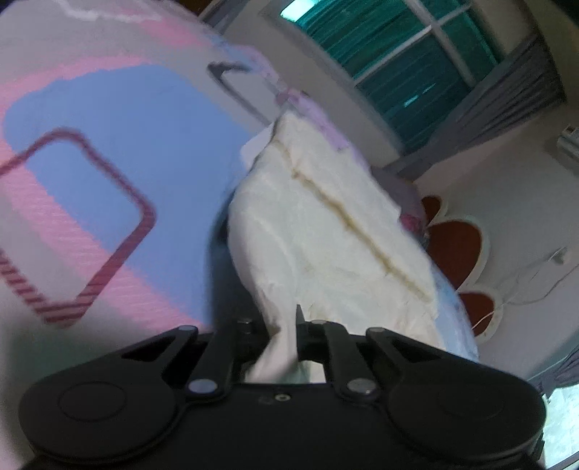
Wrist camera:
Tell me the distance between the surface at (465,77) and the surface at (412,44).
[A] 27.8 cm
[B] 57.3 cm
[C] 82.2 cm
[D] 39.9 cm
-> B
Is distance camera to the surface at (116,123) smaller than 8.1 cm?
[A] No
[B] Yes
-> A
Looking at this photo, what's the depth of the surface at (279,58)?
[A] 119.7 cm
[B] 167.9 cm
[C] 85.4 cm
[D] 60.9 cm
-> B
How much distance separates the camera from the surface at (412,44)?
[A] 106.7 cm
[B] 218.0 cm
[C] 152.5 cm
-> C
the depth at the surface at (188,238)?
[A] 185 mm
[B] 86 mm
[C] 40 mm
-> A
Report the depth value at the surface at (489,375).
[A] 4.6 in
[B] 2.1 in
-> B
